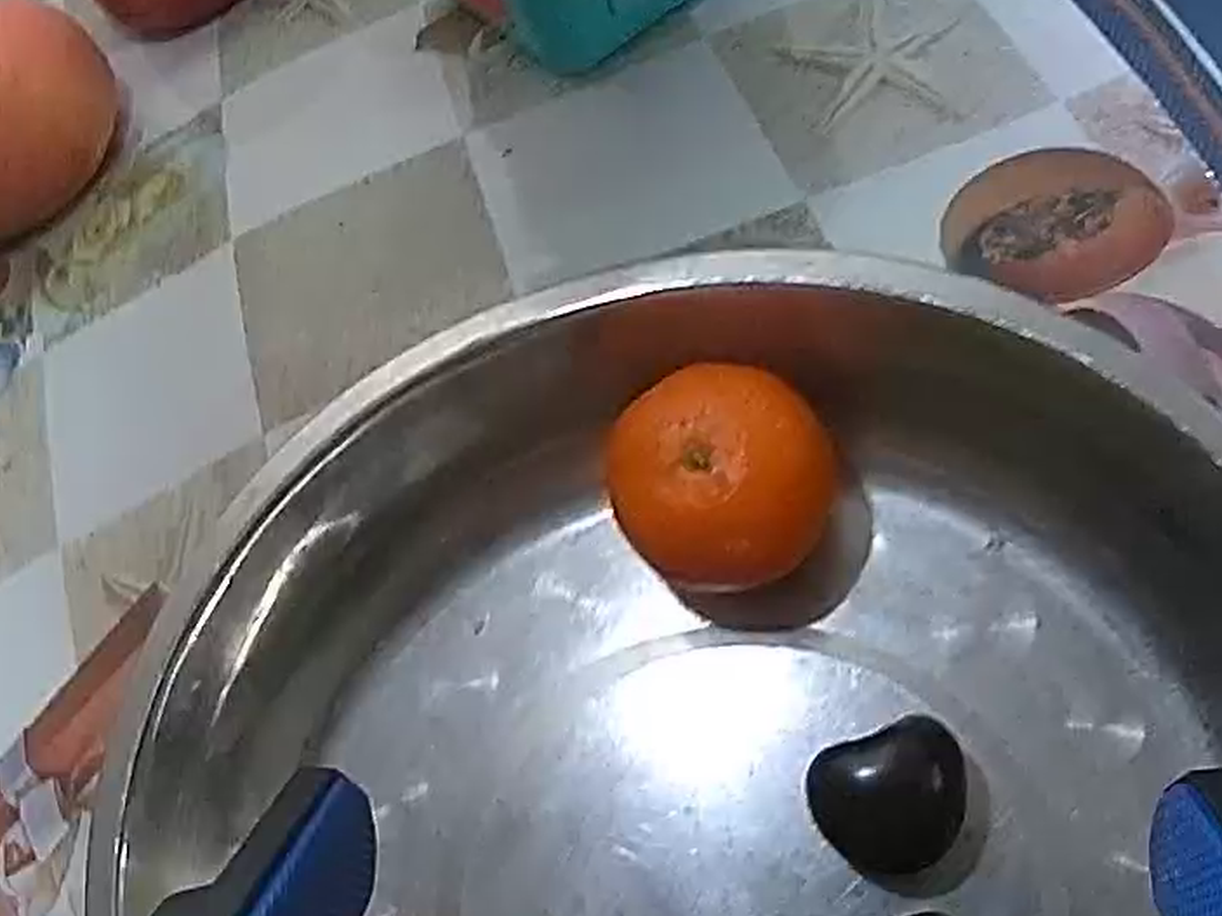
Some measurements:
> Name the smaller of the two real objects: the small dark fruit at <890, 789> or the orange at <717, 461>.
small dark fruit
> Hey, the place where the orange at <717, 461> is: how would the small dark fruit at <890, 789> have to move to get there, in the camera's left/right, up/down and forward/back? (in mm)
left 28, up 52, forward 10
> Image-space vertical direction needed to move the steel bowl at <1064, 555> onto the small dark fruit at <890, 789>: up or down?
down
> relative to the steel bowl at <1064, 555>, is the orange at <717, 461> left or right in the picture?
left
